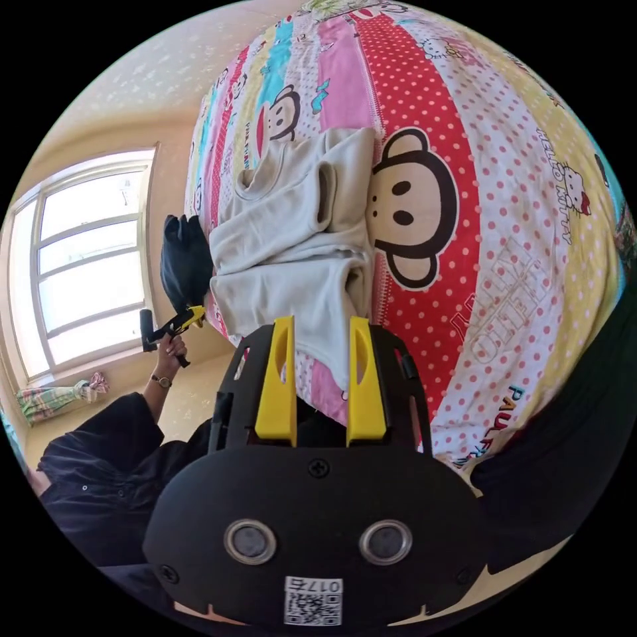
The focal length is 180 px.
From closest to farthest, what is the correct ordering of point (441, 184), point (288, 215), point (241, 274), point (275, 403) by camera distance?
point (275, 403) < point (441, 184) < point (288, 215) < point (241, 274)

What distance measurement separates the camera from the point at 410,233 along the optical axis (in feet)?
0.60

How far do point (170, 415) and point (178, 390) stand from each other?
0.29 m

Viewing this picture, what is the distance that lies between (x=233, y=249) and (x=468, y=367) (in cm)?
50.5

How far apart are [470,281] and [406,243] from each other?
0.274 feet

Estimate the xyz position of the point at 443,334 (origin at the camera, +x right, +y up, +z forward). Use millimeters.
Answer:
(145, -11, 182)

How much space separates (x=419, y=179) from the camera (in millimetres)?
151

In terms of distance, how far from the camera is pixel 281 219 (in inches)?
11.49

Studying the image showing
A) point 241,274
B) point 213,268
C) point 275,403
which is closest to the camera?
point 275,403

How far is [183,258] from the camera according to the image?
23.13 inches

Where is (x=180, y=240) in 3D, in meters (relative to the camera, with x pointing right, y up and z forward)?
(-0.542, 0.332, 0.566)

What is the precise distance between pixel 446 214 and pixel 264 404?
0.23m

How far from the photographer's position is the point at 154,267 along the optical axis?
112.7 centimetres

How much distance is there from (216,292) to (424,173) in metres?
0.52

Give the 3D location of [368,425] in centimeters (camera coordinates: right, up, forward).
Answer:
(1.9, -3.7, 6.1)

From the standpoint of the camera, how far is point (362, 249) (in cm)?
20.5

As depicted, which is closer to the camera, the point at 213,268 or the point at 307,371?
the point at 307,371

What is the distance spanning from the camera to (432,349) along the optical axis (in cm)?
19.3

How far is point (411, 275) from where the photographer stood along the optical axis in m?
0.20

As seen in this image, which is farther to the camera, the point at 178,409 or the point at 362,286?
the point at 178,409

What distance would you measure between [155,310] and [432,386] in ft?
6.03

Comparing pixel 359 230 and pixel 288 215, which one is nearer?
pixel 359 230

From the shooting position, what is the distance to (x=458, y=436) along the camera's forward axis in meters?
0.17
